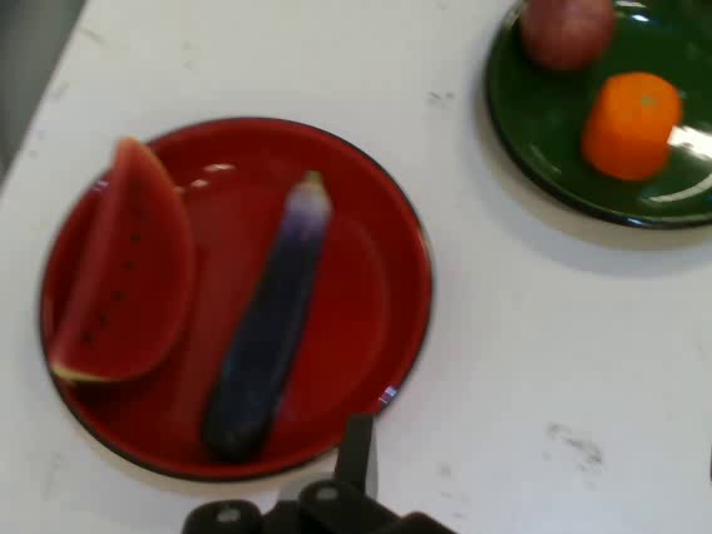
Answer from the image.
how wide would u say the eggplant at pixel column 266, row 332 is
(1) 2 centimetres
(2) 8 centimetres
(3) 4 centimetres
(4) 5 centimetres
(3) 4 centimetres
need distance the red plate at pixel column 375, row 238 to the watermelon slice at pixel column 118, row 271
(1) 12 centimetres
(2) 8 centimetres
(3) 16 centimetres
(3) 16 centimetres
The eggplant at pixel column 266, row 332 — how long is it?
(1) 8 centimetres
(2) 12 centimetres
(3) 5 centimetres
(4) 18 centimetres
(4) 18 centimetres
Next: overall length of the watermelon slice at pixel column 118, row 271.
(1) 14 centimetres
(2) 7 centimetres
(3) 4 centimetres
(1) 14 centimetres
